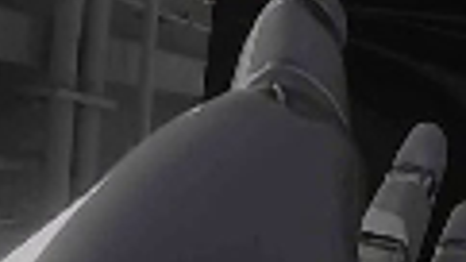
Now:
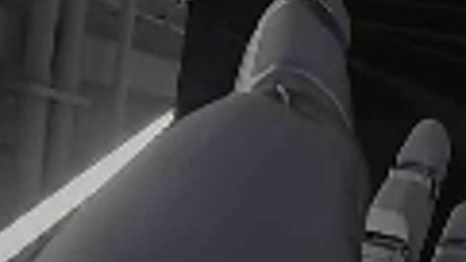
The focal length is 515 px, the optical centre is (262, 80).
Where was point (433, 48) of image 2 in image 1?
[462, 32]
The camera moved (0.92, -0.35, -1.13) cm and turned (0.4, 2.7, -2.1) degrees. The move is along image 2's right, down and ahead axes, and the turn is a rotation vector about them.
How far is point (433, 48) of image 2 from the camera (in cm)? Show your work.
Match in image 1: (462, 32)
Lens distortion: too large to triangulate
Depth by eye ≈ 123.4 cm
